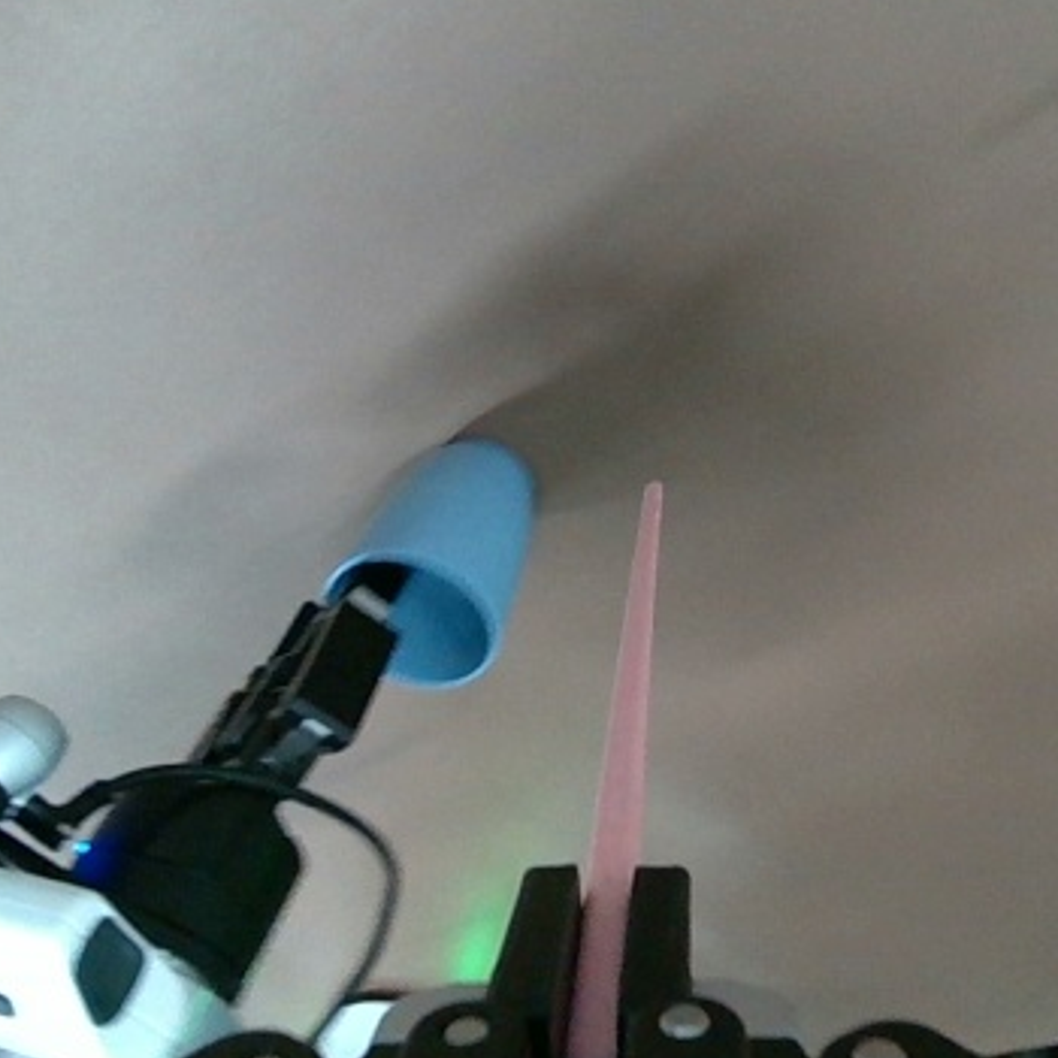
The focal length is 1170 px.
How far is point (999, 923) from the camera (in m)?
0.798
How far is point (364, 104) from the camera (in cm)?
46.3
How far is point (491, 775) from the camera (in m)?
0.762
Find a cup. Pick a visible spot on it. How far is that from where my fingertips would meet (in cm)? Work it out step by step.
Where the fingertips would meet: at (607, 923), depth ≈ 16.4 cm
Cup: at (439, 560), depth ≈ 49.7 cm
Forward = object depth − fingertip depth = 49.7 − 16.4 = 33.3 cm
Right of the fingertips ≈ -9.3 cm
Down from the fingertips ≈ -3.3 cm
Distance = √(forward² + right² + down²) = √(33.3² + (-9.3)² + (-3.3)²) = 34.7 cm
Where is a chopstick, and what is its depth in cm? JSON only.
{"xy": [624, 678], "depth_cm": 21.9}
